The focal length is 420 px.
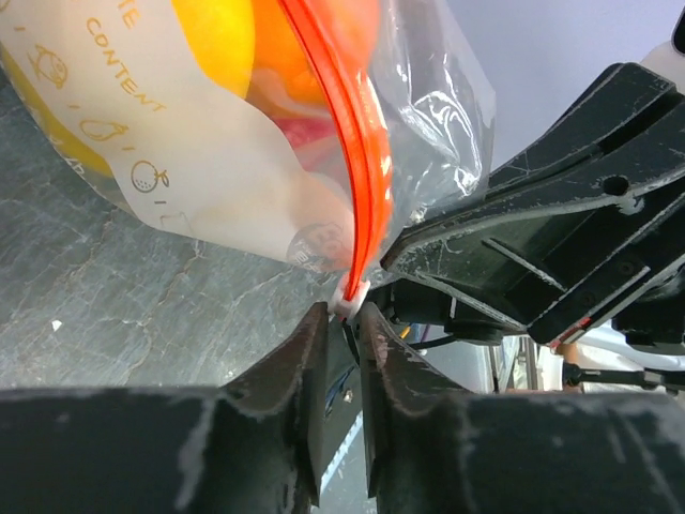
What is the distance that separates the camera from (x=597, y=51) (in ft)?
1.706

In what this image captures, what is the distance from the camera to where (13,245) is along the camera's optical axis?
0.171 metres

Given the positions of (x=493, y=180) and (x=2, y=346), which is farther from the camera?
(x=2, y=346)

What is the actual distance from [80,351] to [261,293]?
0.123m

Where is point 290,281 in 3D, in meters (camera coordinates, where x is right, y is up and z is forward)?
(-0.045, -0.019, 0.325)

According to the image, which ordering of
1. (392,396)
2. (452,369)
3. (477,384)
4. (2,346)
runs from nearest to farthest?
(392,396), (2,346), (452,369), (477,384)

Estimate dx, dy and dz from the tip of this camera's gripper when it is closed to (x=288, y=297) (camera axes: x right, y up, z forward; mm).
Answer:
(-44, -12, 174)

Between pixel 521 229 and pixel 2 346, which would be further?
pixel 2 346

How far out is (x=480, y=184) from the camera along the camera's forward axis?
0.138 meters

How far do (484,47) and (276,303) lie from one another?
0.480 m

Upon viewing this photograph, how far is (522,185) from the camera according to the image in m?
0.144

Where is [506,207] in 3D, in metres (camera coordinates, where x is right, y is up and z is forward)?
(0.051, 0.016, 0.135)

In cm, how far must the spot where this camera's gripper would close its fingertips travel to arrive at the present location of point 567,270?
8.9

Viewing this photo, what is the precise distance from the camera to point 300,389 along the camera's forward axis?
7.6 cm

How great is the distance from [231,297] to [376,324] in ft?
0.585

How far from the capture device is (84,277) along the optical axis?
195mm

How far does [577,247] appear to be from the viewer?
159 mm

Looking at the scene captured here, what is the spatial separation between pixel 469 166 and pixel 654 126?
66mm

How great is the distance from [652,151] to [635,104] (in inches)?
0.84

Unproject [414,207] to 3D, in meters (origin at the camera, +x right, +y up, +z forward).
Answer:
(0.021, 0.015, 0.132)

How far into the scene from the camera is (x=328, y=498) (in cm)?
37.0

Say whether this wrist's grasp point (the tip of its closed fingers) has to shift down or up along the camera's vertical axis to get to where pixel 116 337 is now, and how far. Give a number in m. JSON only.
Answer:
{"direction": "down", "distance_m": 0.022}

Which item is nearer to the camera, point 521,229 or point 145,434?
point 145,434

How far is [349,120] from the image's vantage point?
0.326 feet

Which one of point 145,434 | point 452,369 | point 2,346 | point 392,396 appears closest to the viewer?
point 145,434

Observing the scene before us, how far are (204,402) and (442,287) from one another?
129mm

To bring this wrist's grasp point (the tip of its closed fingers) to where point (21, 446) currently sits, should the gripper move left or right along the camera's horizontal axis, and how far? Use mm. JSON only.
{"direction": "left", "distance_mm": 22}
